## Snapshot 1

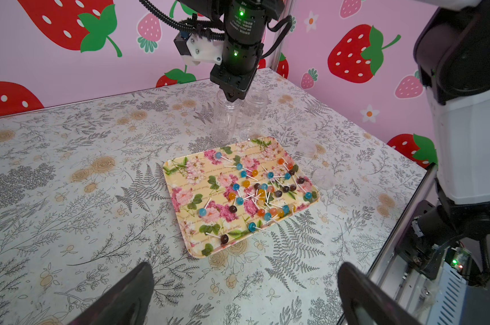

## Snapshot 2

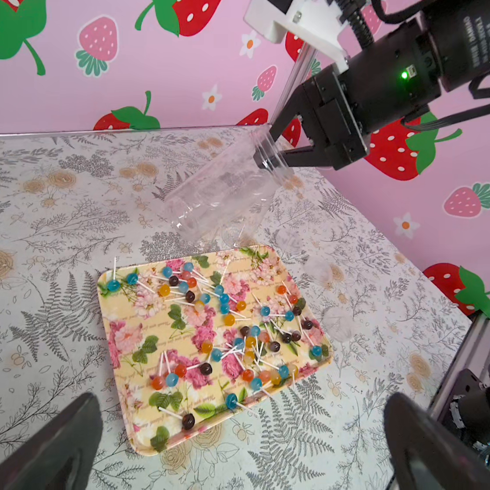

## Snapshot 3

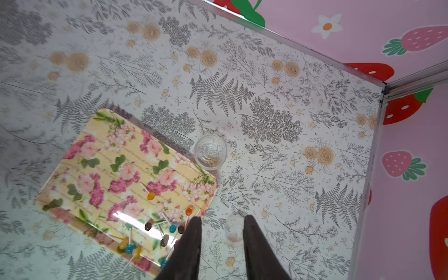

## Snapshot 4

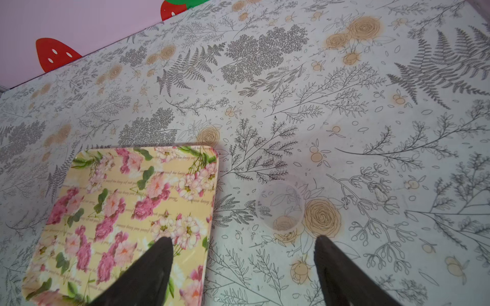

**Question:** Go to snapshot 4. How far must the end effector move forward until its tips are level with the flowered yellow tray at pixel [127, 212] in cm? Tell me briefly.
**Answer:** Approximately 12.9 cm.

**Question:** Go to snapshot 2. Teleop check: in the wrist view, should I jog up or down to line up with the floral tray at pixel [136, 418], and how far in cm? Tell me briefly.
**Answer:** Around 20.8 cm down, I think.

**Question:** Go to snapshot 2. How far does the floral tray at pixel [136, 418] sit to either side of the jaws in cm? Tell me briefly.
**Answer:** Something like 11.3 cm to the left.

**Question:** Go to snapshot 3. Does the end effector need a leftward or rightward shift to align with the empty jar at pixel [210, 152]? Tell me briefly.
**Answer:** Left for the empty jar at pixel [210, 152].

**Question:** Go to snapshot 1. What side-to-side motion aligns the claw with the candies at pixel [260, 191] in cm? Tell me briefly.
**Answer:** 2.9 cm to the right or so.

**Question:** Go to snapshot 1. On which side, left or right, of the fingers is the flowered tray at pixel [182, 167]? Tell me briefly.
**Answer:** My answer: left.

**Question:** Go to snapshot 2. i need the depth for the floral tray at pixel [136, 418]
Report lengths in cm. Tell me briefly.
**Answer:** That's 30.6 cm.

